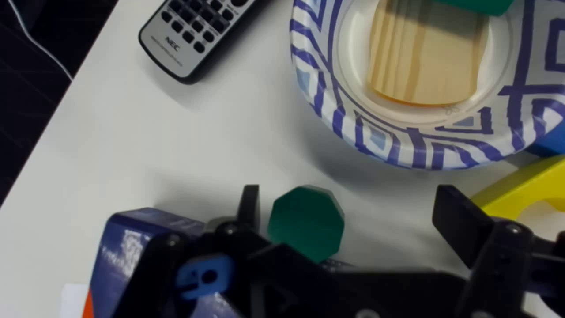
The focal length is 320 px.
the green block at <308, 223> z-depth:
17.1 centimetres
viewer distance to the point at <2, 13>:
119.3 centimetres
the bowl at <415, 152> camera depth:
16.1 centimetres
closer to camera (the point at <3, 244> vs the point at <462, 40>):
The point at <462, 40>
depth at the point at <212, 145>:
21.8 centimetres
